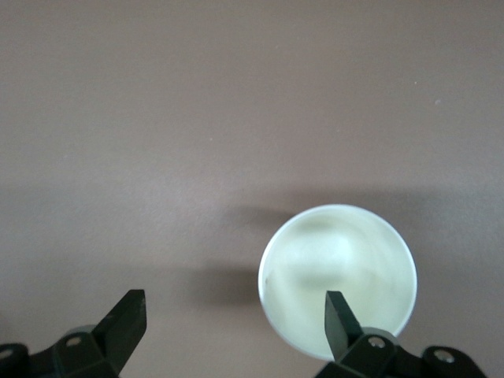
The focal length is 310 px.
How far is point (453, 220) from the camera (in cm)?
22.7
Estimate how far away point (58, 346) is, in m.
0.102
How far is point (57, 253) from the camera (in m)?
0.249
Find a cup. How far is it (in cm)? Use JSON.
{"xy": [342, 248], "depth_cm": 22.5}
